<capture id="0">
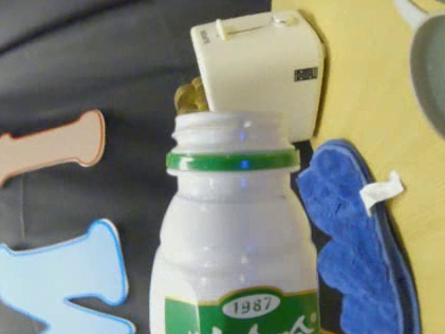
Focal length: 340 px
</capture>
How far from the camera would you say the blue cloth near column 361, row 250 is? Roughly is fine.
32 centimeters
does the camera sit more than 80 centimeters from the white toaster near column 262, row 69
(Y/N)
N
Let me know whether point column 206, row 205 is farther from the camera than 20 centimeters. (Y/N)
N
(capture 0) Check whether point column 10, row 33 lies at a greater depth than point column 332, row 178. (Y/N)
Y
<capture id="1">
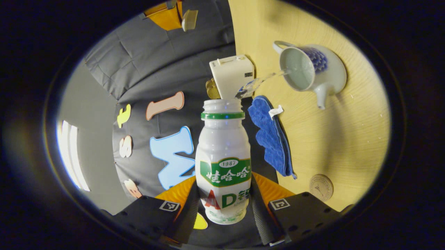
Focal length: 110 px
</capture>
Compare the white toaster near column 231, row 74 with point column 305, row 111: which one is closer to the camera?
point column 305, row 111
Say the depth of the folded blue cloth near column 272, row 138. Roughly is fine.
31 centimeters
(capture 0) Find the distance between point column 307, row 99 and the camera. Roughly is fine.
44 centimeters
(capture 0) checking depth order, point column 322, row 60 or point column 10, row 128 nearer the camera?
point column 322, row 60
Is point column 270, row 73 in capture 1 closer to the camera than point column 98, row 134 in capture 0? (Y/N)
Y
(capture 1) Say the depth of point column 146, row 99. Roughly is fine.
71 centimeters
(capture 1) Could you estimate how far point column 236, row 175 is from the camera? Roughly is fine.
9 centimeters
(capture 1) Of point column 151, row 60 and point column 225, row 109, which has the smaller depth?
point column 225, row 109
